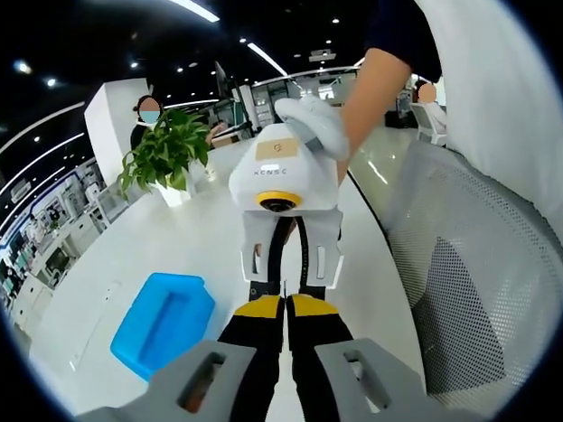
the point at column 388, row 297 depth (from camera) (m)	0.193
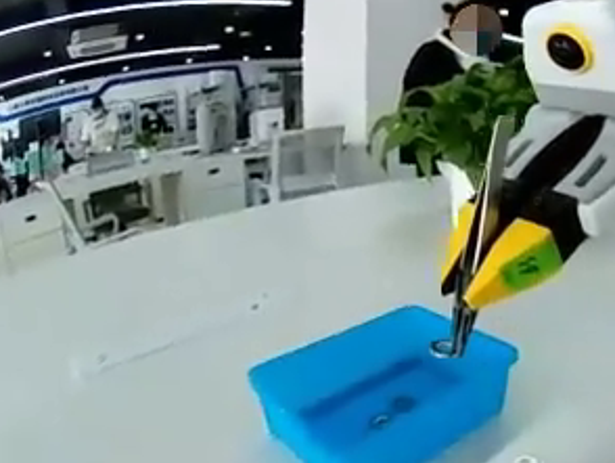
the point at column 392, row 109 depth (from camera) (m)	3.287
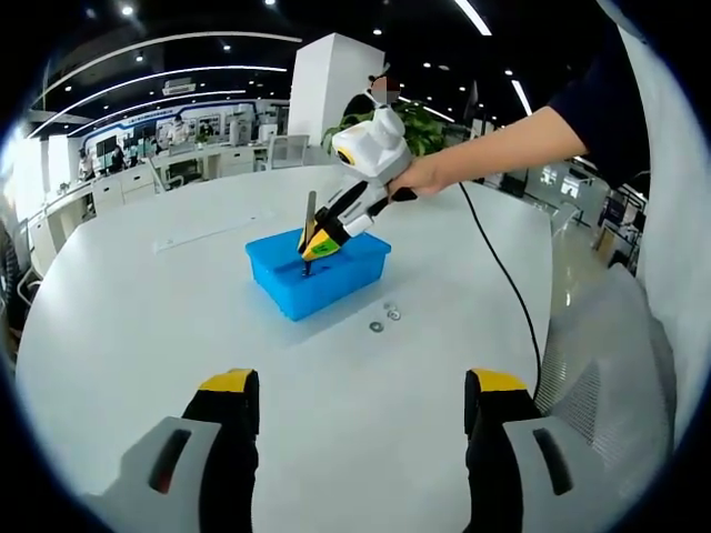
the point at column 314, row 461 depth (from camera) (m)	0.128
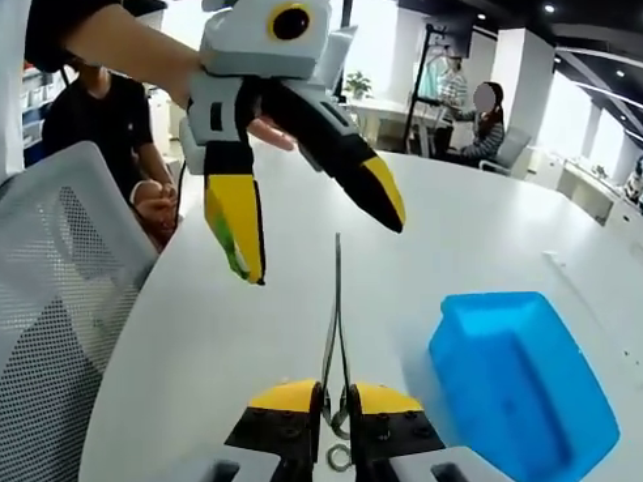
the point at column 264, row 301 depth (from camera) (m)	0.239
